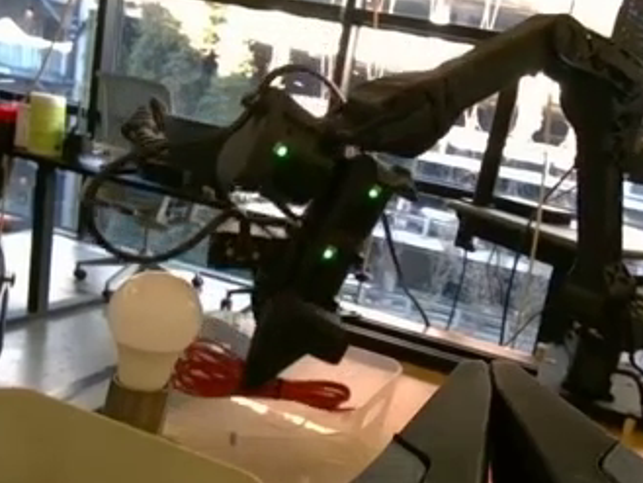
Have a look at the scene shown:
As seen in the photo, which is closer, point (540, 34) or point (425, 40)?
point (540, 34)

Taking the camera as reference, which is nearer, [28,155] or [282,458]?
[282,458]

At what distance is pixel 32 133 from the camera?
252.0 cm

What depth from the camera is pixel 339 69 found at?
3.543 m

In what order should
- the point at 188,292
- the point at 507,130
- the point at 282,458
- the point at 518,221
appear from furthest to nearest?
1. the point at 507,130
2. the point at 518,221
3. the point at 282,458
4. the point at 188,292

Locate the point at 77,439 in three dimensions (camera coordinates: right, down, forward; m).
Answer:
(-0.147, 0.122, 0.409)

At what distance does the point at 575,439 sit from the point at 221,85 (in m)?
3.855

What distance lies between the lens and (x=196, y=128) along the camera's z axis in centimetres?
252.0

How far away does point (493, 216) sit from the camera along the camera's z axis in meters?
1.349

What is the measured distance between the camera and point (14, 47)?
4153 mm

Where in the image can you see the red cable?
(280, 390)

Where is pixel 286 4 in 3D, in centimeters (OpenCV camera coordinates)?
(-17.2, -128.9, 360.6)

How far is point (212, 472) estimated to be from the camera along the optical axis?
36.0 centimetres

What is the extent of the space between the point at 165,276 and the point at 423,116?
0.230 meters

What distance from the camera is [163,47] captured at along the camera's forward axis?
12.685 feet

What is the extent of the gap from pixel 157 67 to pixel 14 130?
147.0cm

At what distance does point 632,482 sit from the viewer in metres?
0.058

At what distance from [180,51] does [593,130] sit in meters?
3.504
